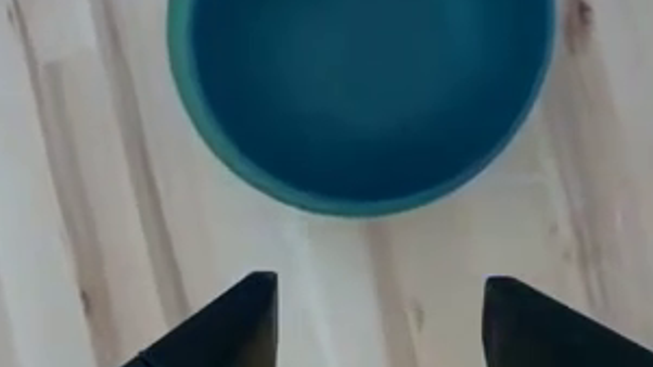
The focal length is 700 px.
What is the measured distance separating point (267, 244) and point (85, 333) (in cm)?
11.6

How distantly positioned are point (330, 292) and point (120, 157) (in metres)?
0.141

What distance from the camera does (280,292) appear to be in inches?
15.33

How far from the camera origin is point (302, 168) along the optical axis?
1.003 feet

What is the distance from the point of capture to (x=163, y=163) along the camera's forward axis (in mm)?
394

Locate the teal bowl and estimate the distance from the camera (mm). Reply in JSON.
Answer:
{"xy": [361, 22], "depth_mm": 337}

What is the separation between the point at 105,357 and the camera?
0.395 meters

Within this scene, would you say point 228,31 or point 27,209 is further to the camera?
point 27,209

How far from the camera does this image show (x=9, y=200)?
399 millimetres

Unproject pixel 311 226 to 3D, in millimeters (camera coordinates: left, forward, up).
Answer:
(9, 388, -24)

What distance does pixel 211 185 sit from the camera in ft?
1.286

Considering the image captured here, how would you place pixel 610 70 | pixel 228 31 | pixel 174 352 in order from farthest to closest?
pixel 610 70, pixel 228 31, pixel 174 352

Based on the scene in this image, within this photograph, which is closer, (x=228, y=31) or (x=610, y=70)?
(x=228, y=31)

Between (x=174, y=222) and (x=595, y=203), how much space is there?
0.230 metres

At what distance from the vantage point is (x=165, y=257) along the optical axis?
1.289 ft

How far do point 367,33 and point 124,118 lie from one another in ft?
0.492

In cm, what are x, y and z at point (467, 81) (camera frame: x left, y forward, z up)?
(-6.6, 33.0, 4.8)

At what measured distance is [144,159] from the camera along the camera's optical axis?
394 mm
